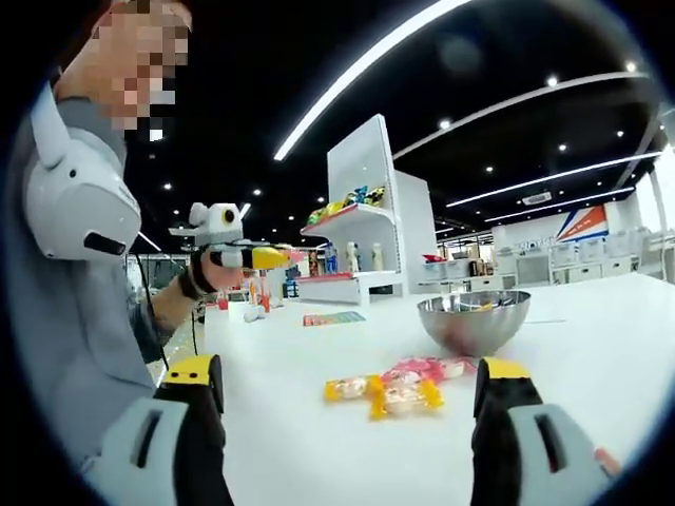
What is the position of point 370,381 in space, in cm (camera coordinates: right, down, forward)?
(2.9, 15.7, 24.2)

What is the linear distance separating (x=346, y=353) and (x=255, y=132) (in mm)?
3154

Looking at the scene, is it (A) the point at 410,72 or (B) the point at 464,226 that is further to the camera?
(B) the point at 464,226

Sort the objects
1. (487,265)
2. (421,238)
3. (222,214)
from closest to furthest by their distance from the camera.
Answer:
1. (222,214)
2. (487,265)
3. (421,238)

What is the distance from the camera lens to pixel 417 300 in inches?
41.28

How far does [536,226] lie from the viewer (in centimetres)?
559.5

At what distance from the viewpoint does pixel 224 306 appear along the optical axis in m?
1.143

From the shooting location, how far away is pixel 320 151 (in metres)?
3.279

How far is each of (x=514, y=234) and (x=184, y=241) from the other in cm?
1111.3

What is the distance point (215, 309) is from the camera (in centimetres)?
114.0

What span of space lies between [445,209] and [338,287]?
16.027 ft

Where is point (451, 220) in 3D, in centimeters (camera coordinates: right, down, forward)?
(274.7, -88.0, 533.4)

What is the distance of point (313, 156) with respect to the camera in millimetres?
3404

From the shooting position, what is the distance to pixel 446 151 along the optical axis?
3320 mm

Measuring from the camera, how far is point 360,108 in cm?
241.0

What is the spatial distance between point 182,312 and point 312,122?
7.844 ft

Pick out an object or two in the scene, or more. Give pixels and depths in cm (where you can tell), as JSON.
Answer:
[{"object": "bowl", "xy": [471, 322], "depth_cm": 24.4}, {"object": "counter", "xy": [591, 348]}]

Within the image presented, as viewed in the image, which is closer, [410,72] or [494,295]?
[494,295]
